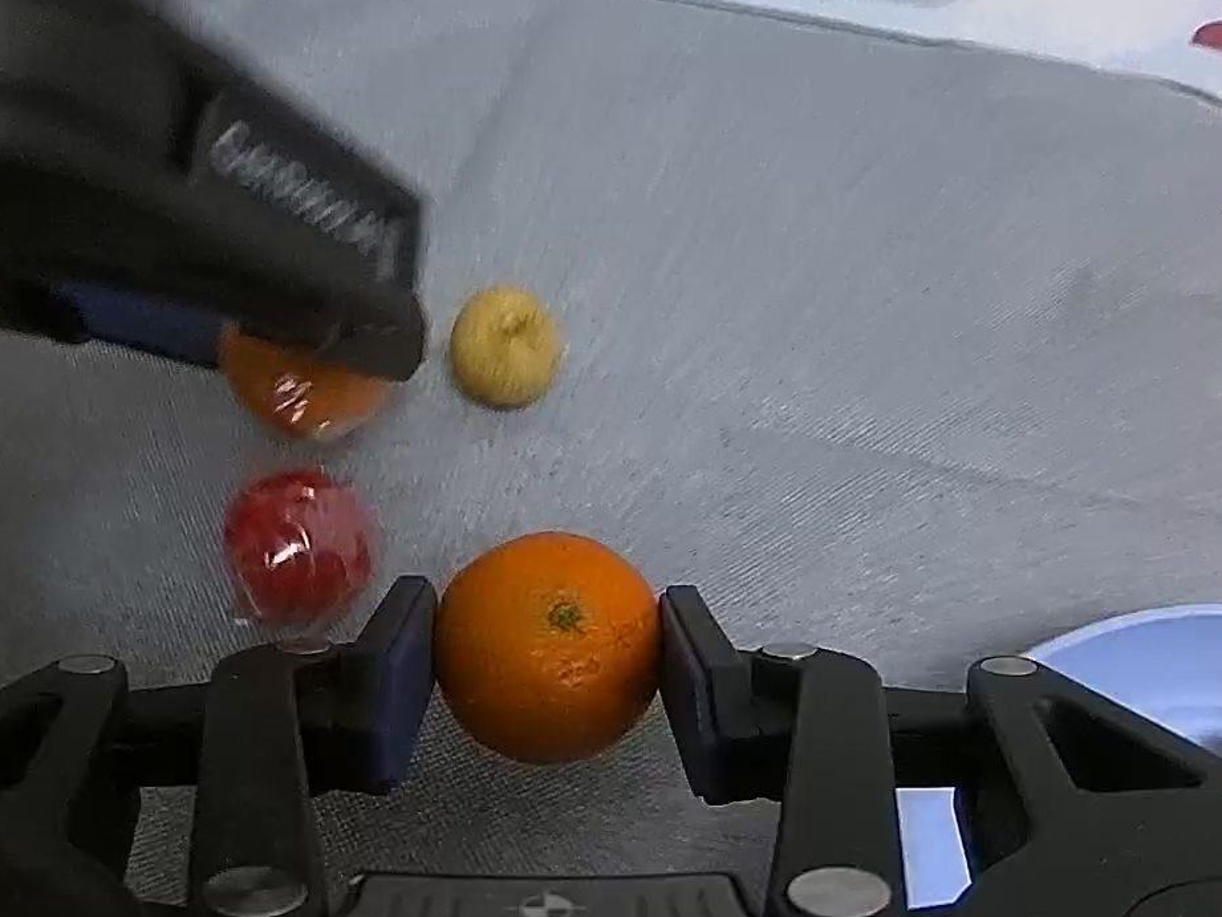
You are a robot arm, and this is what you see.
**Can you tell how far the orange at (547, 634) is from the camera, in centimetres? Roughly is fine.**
approximately 13 centimetres

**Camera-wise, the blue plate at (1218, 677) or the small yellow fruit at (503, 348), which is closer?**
the blue plate

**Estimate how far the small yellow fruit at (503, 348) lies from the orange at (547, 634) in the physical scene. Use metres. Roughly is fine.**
approximately 0.10 metres

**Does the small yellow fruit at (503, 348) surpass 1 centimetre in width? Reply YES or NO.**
YES

